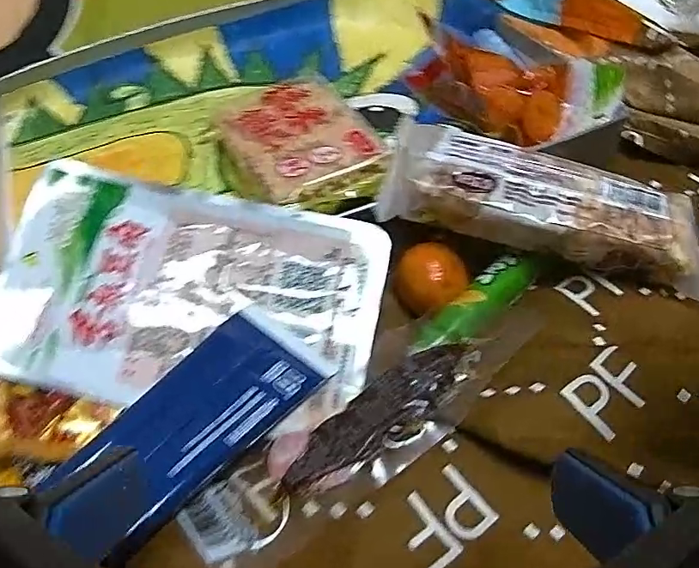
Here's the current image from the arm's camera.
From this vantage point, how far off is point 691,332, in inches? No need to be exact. 9
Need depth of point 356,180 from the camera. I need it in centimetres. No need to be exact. 33
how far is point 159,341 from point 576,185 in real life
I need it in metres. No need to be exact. 0.18
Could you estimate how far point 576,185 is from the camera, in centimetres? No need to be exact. 25
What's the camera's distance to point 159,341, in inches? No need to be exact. 9
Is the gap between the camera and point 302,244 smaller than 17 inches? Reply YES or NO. YES
